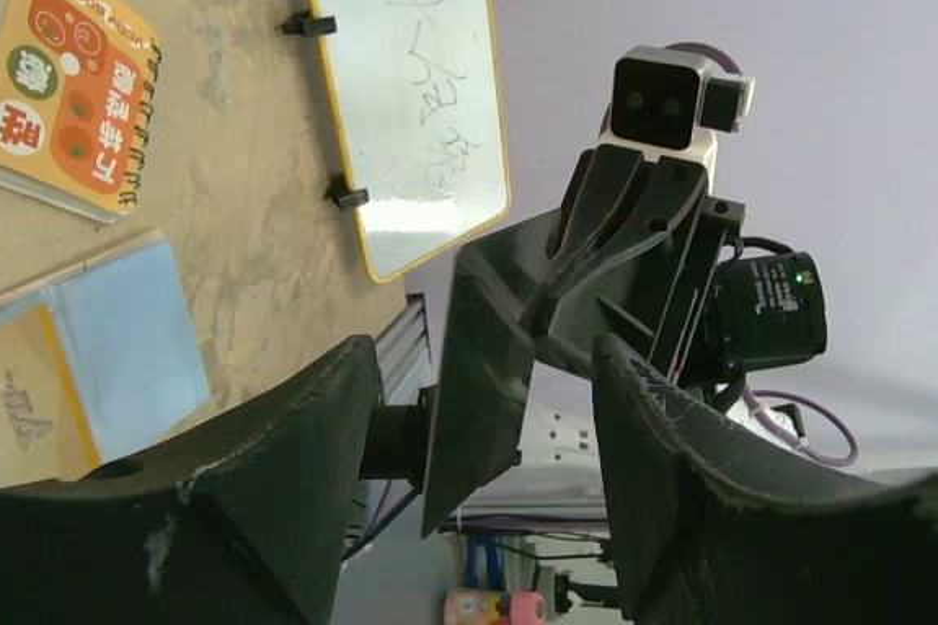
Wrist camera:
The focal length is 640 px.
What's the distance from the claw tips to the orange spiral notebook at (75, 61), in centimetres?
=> 25.3 centimetres.
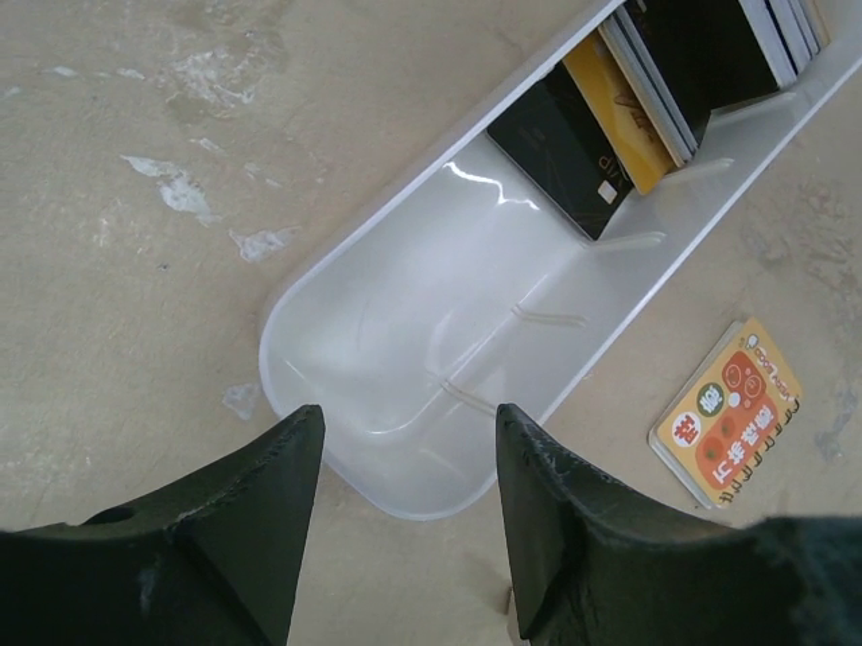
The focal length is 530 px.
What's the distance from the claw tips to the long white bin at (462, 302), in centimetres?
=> 12.8 centimetres.
